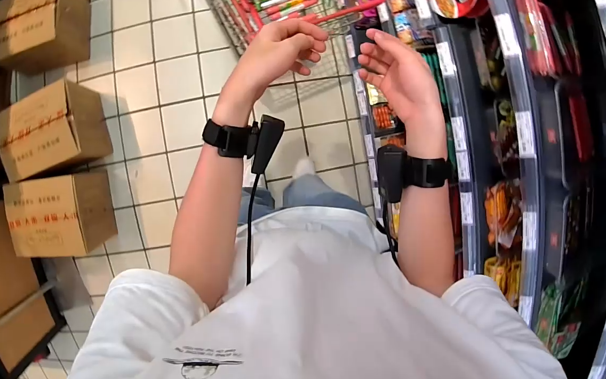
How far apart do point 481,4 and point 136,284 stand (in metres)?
0.956

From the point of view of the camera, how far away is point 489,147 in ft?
2.734

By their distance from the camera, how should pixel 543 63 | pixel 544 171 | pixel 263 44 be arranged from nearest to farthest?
pixel 263 44 → pixel 543 63 → pixel 544 171

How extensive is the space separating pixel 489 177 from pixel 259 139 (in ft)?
2.451

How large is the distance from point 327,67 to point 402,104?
3.657ft

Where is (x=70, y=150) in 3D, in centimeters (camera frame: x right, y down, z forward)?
(-82.0, -11.6, 95.2)

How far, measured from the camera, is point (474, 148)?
82.3 cm

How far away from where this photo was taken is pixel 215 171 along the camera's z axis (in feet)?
1.181

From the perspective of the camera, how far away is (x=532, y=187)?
1.988 ft

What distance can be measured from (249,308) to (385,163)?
0.225m

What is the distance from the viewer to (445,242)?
1.249 feet

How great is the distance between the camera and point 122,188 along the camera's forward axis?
4.328ft

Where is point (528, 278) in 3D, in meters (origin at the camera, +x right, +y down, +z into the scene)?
(0.545, 0.230, 0.645)

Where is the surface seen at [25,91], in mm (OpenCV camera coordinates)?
(-1365, -434, 1136)

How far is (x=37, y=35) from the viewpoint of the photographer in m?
0.838

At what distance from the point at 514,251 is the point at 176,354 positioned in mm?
973

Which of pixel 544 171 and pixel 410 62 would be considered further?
pixel 544 171

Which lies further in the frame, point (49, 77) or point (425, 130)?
point (49, 77)

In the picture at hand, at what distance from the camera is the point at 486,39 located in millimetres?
783

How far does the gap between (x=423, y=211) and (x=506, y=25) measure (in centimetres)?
50.4

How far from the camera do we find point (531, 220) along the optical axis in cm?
62.1

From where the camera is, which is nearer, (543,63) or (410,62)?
(410,62)

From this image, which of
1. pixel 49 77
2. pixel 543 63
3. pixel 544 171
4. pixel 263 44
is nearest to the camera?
pixel 263 44
